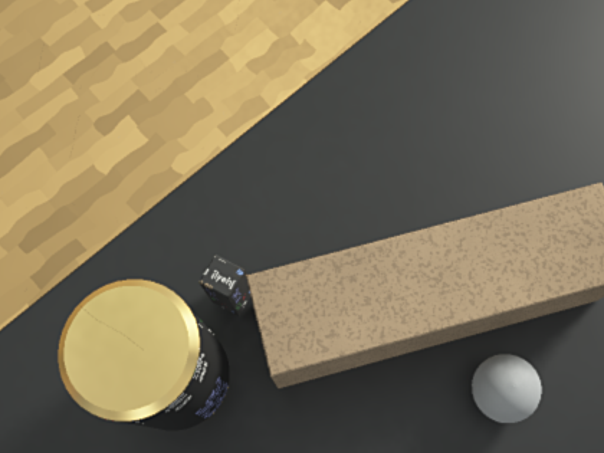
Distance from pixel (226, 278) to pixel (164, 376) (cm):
9.2
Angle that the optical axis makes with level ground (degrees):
72
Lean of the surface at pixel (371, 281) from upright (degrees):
90
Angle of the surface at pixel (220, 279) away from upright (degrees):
90
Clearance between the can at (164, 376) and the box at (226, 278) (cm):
1.7
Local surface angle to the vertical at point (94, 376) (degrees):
90
